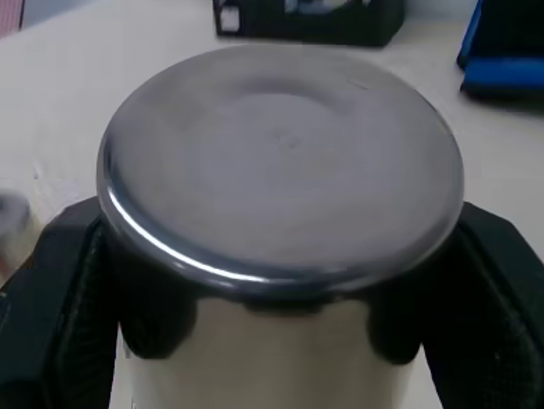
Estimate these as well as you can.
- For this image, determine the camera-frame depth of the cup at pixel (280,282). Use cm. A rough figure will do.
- ~6 centimetres.
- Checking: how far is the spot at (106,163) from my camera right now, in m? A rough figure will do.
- ~0.07 metres.
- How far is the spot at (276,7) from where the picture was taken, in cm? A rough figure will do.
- ~53 centimetres.
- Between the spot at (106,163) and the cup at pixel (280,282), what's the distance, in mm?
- ~28 millimetres.
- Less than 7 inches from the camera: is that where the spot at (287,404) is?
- Yep.
